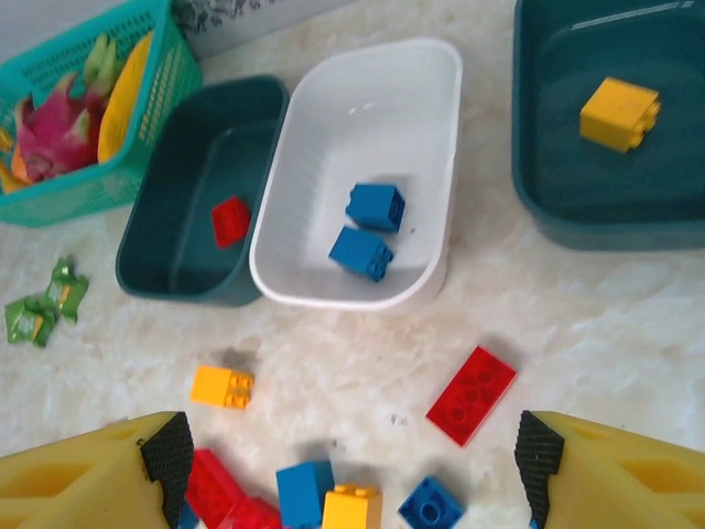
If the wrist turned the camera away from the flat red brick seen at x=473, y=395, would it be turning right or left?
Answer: left
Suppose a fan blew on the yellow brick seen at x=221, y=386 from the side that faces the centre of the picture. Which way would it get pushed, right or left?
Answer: left
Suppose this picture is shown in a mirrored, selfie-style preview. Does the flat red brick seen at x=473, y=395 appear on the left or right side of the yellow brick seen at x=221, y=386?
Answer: left
